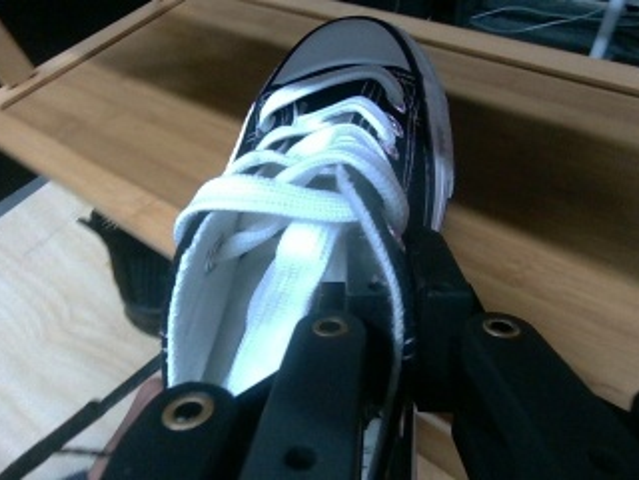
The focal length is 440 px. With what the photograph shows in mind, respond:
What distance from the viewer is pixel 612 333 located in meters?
0.15

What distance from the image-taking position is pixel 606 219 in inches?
7.08

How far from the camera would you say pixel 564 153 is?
0.21m

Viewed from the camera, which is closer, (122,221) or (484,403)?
(484,403)

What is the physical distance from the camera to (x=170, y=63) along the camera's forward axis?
1.014ft

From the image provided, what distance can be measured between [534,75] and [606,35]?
1.48 meters

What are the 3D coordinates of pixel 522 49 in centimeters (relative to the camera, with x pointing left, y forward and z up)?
(-12.3, 25.5, 11.6)

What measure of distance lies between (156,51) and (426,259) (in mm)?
306

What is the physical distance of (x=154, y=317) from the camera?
0.35 metres

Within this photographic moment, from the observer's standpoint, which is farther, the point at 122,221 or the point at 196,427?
the point at 122,221

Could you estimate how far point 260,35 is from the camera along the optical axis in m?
0.32

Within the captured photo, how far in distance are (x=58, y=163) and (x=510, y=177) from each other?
0.24m

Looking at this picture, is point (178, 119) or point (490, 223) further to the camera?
point (178, 119)

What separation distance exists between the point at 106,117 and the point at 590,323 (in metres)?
0.29

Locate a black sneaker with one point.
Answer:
(324, 191)

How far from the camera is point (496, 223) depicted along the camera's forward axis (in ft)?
0.62

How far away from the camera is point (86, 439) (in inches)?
13.79

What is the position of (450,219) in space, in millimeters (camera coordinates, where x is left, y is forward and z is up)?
(-59, 193, 9)
